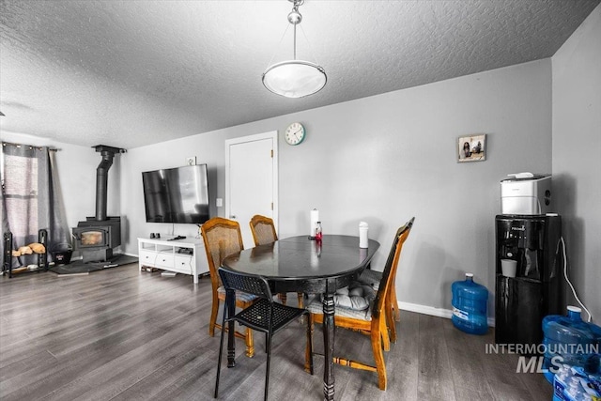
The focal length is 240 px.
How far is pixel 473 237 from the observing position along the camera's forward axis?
2352mm

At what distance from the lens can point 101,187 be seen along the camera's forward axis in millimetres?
4949

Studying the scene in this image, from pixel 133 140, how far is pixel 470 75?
535cm

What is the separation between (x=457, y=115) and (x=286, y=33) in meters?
1.85

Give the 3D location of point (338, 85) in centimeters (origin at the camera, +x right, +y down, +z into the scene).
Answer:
(41, -123, 258)

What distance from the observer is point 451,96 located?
96.6 inches

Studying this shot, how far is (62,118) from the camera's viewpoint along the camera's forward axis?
137 inches

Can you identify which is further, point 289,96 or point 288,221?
point 288,221

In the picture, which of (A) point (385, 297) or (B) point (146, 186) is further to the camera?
(B) point (146, 186)

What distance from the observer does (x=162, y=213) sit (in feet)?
14.4

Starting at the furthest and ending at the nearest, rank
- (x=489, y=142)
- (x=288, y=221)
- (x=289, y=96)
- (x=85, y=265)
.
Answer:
(x=85, y=265) → (x=288, y=221) → (x=489, y=142) → (x=289, y=96)

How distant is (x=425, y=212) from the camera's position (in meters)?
2.56

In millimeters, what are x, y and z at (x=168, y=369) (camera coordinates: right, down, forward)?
(-921, 1180, 1679)

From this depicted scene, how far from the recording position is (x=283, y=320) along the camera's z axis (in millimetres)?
1362

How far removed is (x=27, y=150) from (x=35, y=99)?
2.34 meters

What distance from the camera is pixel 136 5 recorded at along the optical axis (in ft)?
4.90

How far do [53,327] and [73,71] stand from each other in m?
2.40

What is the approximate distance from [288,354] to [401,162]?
217 centimetres

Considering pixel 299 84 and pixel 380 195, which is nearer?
pixel 299 84

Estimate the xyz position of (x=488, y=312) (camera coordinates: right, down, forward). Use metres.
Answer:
(1.80, 1.07, 2.30)

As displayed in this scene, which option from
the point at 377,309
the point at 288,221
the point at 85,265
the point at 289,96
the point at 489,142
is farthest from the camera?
the point at 85,265

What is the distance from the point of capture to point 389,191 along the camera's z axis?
273cm

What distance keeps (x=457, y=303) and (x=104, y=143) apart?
6356 millimetres
